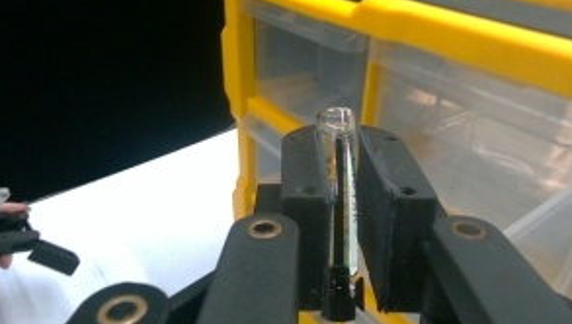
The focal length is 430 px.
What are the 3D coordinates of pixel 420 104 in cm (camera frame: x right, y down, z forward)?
(6.7, -2.9, 20.8)

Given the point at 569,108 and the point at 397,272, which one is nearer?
the point at 397,272

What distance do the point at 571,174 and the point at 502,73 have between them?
0.050m

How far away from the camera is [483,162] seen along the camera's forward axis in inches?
7.62

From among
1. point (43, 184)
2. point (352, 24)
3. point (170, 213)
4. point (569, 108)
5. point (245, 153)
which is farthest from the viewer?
point (43, 184)

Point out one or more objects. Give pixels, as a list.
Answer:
- small clear glass tube (338,192)

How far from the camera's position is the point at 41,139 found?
1.063 m

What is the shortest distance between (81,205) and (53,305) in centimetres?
15.1

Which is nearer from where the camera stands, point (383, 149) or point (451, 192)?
point (383, 149)

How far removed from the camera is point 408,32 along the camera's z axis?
7.45 inches

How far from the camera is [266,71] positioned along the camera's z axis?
1.026 ft

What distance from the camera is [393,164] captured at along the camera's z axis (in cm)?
8.5

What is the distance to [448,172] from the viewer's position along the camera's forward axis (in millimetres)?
212

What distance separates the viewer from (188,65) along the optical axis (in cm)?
122.1

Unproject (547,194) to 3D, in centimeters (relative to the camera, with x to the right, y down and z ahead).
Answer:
(11.1, 1.4, 17.7)

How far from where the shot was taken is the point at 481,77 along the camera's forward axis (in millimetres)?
174

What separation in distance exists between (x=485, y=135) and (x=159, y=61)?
1100 millimetres
